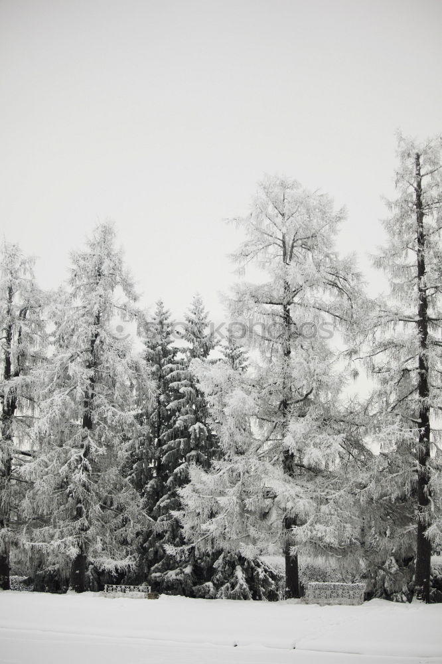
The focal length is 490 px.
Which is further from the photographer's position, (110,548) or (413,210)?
(110,548)

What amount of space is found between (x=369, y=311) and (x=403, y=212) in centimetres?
286

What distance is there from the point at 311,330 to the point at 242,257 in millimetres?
3074

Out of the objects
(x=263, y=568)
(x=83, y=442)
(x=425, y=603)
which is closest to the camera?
(x=425, y=603)

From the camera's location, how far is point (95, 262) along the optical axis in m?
16.2

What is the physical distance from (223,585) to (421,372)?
11.2m

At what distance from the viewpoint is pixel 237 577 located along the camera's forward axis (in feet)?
59.8

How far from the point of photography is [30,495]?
611 inches

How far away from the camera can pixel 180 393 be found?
20.2 metres

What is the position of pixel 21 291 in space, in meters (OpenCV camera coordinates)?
(-7.10, -1.43, 17.48)

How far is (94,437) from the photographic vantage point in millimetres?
15586

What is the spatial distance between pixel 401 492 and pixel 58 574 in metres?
14.1

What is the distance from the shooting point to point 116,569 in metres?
19.4

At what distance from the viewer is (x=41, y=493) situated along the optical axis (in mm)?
15102

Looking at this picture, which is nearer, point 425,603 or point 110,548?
point 425,603

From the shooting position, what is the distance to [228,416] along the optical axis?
44.6 ft

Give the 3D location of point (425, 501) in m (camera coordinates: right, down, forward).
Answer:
(4.98, 4.13, 11.95)

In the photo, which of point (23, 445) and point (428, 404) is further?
point (23, 445)

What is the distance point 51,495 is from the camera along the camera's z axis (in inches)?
598

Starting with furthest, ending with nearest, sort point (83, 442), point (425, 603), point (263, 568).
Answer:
1. point (263, 568)
2. point (83, 442)
3. point (425, 603)

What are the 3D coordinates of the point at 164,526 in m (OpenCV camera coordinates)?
(-2.09, 7.27, 18.31)

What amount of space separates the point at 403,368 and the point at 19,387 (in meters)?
12.0

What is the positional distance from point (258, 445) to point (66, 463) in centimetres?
582
